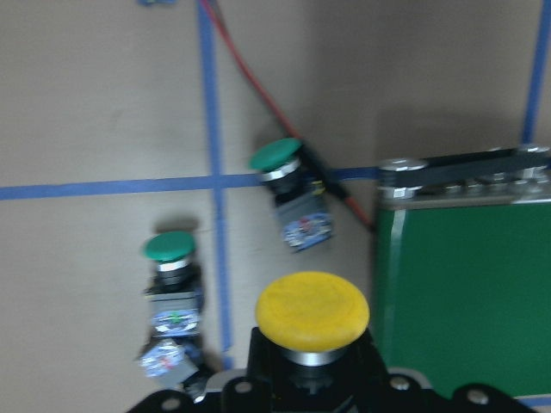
Prompt: What would you say the width of the yellow-capped push-button is in mm?
Response: Approx. 39 millimetres.

